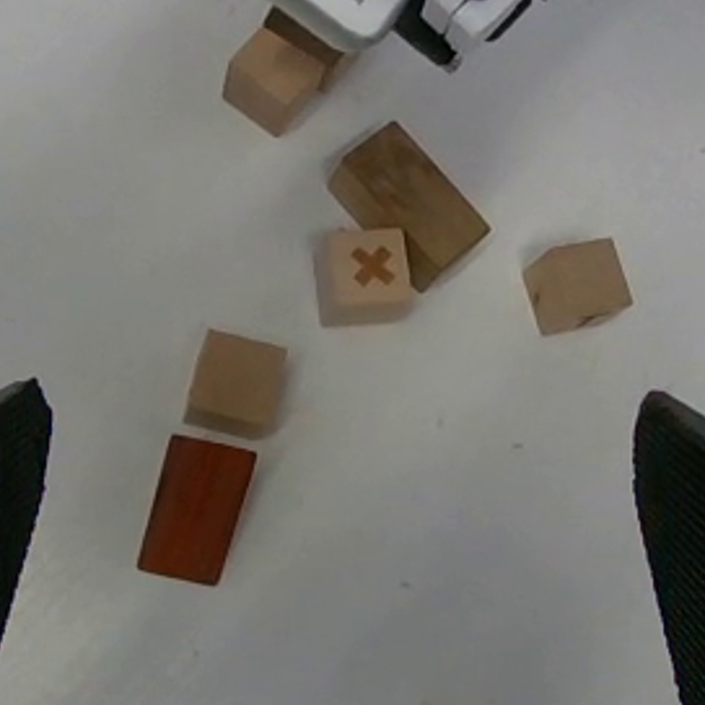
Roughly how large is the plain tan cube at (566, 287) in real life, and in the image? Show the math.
Real span ≈ 4.0 cm
Endpoints: (530, 299), (624, 270)
Span in the image = √((624 − 530)² + (299 − 270)²) = 98 px
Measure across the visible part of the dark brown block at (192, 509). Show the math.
Real span ≈ 2.9 cm
Endpoints: (156, 500), (236, 521)
Span in the image = √((236 − 156)² + (521 − 500)²) = 83 px
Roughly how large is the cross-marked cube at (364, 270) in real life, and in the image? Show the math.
Real span ≈ 3.5 cm
Endpoints: (361, 232), (368, 322)
Span in the image = √((368 − 361)² + (322 − 232)²) = 90 px
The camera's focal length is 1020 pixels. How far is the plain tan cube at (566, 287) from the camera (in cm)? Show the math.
Depth = focal length × real span / span in the image = 1020 × 4.0 / 98 = 41.6 cm
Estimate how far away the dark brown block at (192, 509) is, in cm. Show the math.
Depth = focal length × real span / span in the image = 1020 × 2.9 / 83 = 35.6 cm
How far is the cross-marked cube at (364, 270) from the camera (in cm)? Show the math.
Depth = focal length × real span / span in the image = 1020 × 3.5 / 90 = 39.7 cm
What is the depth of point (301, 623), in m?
0.366
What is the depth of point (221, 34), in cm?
43.4
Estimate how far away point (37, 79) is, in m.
0.406
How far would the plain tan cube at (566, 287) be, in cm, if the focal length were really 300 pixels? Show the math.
Depth = focal length × real span / span in the image = 300 × 4.0 / 98 = 12.2 cm
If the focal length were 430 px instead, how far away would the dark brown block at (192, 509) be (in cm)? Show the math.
Depth = focal length × real span / span in the image = 430 × 2.9 / 83 = 15.0 cm
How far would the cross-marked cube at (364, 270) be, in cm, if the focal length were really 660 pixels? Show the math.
Depth = focal length × real span / span in the image = 660 × 3.5 / 90 = 25.7 cm
